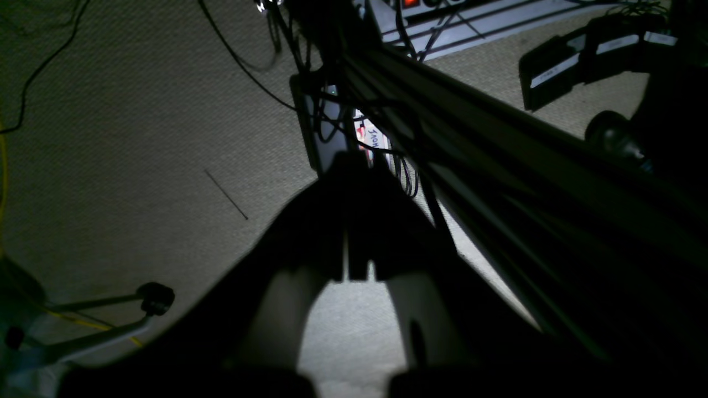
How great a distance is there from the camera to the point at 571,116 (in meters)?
0.773

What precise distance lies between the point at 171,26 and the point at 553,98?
0.790m

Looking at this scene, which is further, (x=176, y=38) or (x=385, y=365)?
(x=385, y=365)

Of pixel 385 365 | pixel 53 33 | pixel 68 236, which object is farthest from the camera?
pixel 385 365

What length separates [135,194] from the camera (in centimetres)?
66.0

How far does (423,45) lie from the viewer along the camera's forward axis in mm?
596

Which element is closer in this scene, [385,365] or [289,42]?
[289,42]

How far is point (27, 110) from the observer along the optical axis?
533 millimetres

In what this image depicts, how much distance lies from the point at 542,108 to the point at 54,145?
106.6cm

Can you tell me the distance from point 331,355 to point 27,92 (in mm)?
1104

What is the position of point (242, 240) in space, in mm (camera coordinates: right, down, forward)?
(-308, 101, 789)

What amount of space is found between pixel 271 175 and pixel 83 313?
2.234 feet

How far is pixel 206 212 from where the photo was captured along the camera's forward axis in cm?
71.8

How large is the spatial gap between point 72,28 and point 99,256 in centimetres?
51.2

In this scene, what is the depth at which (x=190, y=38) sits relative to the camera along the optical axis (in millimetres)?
523

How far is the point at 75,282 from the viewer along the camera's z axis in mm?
758

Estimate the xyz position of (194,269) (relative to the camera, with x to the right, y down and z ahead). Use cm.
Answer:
(-44.7, 18.1, 80.9)

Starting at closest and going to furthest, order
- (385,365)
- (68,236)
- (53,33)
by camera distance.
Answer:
(53,33) < (68,236) < (385,365)

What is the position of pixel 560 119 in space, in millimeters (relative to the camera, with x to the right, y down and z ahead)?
(516, -213, 770)

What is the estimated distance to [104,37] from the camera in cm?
49.9

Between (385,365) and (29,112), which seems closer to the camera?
(29,112)

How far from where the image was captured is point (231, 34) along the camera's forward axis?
1.746ft

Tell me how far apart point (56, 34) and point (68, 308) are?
0.709 meters
